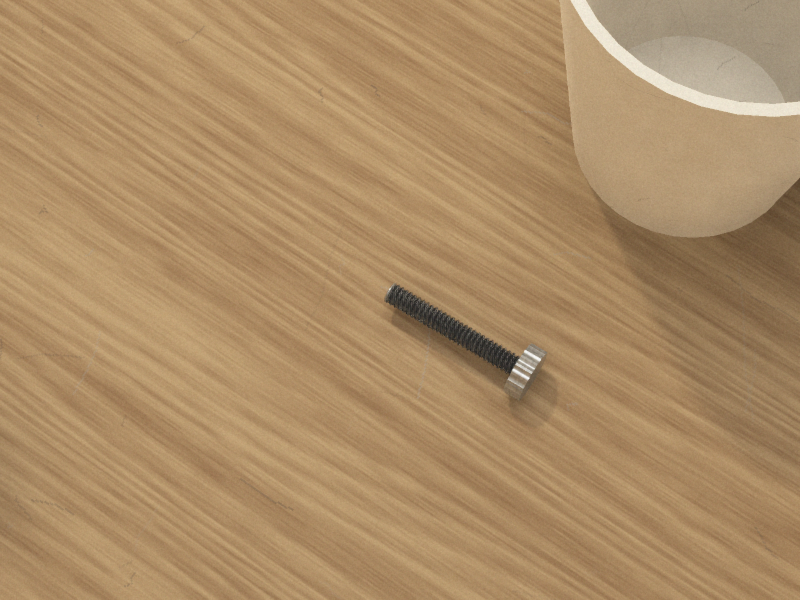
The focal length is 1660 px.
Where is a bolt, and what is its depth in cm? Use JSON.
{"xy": [472, 341], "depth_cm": 42.6}
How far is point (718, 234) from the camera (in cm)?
44.6
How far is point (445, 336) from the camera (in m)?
0.429
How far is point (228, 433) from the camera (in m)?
0.427
